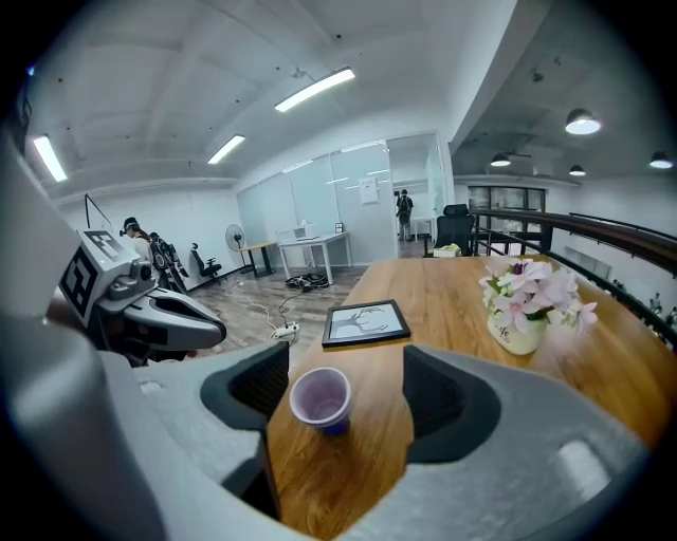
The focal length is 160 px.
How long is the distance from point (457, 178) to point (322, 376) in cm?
586.3

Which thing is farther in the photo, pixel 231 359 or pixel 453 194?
pixel 453 194

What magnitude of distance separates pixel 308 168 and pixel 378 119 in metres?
1.73

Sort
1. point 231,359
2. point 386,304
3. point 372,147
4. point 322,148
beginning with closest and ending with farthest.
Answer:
point 231,359 → point 386,304 → point 372,147 → point 322,148

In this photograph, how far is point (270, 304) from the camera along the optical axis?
88.88 inches

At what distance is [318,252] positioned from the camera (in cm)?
364.0

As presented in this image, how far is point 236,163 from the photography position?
12.016 feet

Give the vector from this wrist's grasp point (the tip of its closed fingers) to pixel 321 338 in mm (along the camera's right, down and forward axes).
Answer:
(-46, 131, 275)

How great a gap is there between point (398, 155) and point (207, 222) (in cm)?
548.6

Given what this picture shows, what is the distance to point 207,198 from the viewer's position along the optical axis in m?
3.60

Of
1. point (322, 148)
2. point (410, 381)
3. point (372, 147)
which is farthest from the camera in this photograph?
point (322, 148)

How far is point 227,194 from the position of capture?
13.505 ft

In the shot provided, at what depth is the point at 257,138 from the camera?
2964mm

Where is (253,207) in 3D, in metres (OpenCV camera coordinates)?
(-2.538, -1.673, 4.082)

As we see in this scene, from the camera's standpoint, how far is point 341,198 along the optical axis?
10.174ft

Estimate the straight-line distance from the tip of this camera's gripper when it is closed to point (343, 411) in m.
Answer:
0.12

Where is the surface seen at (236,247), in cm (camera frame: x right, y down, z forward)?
(-317.7, -54.9, 428.3)

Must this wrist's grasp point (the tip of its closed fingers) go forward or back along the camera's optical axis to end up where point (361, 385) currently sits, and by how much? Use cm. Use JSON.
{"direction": "forward", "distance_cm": 13.8}

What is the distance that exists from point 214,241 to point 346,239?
3.82 m

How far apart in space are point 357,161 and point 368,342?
3.27m

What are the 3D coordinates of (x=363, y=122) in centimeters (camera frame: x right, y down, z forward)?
(39.9, -272.0, 239.9)

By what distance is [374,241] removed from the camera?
3131 mm

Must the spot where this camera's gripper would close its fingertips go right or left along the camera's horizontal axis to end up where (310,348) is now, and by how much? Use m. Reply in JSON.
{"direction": "left", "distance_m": 0.069}

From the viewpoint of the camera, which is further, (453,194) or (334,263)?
(334,263)

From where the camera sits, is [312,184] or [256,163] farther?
[256,163]

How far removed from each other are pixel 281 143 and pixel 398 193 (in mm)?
3346

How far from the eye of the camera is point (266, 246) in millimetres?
3560
